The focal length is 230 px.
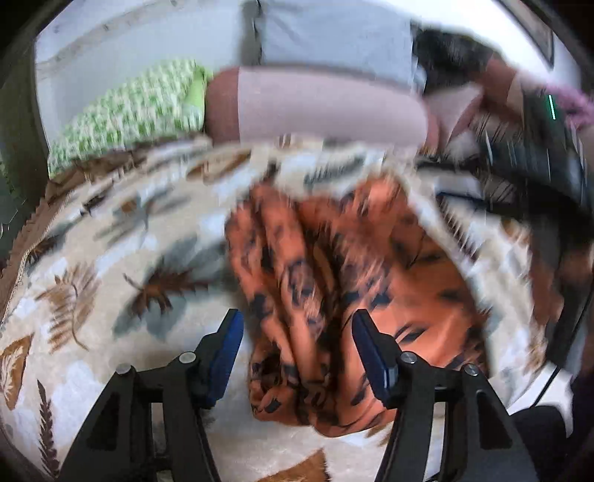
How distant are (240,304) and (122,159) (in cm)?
47.3

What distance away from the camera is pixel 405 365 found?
69mm

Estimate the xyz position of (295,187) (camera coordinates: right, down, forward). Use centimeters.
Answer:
(-0.1, -12.0, 38.8)

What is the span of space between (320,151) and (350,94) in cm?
25.3

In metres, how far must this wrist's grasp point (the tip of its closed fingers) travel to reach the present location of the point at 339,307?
0.04

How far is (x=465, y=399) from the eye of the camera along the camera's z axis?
4.7 cm

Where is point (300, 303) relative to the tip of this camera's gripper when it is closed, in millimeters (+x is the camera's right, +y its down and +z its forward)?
(4, 0, 32)

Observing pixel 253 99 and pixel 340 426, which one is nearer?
pixel 340 426

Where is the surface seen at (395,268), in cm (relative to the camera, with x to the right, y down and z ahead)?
(9.1, 1.2, 19.4)

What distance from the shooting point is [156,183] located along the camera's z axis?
37.0 centimetres

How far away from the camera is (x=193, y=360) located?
0.232 ft

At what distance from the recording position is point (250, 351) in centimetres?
18.5

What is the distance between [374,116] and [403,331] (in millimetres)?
652

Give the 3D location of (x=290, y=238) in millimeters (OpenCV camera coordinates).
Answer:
(-5, -15, 205)

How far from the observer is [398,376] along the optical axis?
0.223 feet

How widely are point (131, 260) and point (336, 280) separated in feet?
0.85

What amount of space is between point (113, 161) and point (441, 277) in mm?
652

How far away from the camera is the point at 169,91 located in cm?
38.1

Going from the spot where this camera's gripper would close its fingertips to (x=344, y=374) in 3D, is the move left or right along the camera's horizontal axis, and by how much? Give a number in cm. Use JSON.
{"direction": "right", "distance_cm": 3.2}

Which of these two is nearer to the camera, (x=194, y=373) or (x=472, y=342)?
(x=194, y=373)

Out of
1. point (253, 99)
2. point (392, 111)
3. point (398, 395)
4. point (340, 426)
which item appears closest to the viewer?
point (398, 395)

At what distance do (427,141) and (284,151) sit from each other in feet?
1.81

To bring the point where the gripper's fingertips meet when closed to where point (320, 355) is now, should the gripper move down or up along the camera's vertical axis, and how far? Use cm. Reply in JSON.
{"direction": "down", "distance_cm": 3.4}

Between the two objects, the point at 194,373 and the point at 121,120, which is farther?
the point at 121,120

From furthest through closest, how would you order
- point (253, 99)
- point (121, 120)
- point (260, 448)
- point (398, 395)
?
1. point (253, 99)
2. point (121, 120)
3. point (260, 448)
4. point (398, 395)

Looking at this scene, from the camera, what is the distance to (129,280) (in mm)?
224

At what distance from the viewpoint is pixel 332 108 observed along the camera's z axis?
0.54 meters
